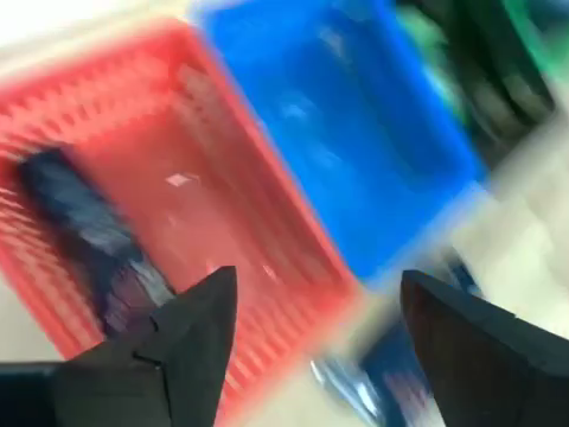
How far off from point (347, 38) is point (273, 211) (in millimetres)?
130

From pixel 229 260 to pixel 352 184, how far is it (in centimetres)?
10.0

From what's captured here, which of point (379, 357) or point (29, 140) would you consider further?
point (379, 357)

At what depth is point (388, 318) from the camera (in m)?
0.26

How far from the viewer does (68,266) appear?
0.556 feet

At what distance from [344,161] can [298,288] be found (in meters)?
0.09

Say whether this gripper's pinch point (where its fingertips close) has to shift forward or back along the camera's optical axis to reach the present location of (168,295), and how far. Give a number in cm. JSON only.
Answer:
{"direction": "forward", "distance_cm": 7.8}

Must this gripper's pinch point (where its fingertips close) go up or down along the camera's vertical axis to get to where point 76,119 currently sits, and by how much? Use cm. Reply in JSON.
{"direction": "up", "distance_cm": 6.3}

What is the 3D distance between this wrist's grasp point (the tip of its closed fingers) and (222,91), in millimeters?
112

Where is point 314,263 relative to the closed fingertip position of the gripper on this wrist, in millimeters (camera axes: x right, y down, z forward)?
(5, 6, 88)

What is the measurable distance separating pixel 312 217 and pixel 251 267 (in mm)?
54

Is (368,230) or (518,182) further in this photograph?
(518,182)

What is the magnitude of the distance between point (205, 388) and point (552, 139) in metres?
0.42

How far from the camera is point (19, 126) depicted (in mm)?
157

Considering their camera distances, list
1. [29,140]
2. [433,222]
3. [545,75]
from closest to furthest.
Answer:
[29,140], [433,222], [545,75]

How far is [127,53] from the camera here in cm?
16.5

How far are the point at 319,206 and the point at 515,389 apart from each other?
187 mm

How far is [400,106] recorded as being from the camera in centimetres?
24.6

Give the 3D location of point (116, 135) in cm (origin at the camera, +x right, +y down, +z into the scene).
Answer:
(-8.8, -4.1, 20.1)

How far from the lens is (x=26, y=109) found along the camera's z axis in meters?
0.15

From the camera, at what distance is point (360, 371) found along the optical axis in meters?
0.24

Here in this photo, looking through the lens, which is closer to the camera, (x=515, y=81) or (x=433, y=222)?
(x=433, y=222)

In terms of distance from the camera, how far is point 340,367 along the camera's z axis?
234mm

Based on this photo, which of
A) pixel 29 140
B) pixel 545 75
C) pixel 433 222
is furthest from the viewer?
pixel 545 75

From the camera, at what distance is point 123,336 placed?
6.7cm

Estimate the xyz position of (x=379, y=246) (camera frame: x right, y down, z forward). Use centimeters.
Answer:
(5.6, 1.9, 22.6)

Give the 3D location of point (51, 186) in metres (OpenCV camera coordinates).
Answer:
(-0.100, -0.011, 0.165)
